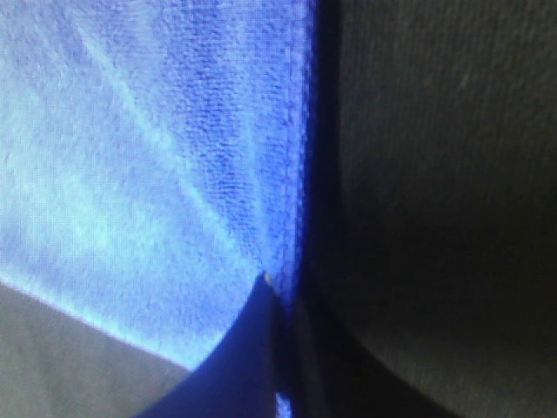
Q: Tell me the distance from the viewpoint to the surface at x=82, y=76. I need it in centimetres. Round it.
A: Looks like 13 cm.
Q: How far away from the viewer does the towel @ x=157, y=157 sit, in centimetres? Round it.
A: Maybe 13 cm.
Q: What's the camera depth reading for the surface at x=137, y=365, in centimetres? Round it.
A: Roughly 18 cm from the viewpoint.
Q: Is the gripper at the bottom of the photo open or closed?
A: It looks closed
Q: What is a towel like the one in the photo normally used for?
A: Drying or wiping things
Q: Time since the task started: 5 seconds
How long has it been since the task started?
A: 5 seconds
Q: Estimate depth: the surface at x=395, y=342. I need it in centimetres. Round it.
A: 11 cm from the camera.
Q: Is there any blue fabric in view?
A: Yes, there is blue fabric in view.
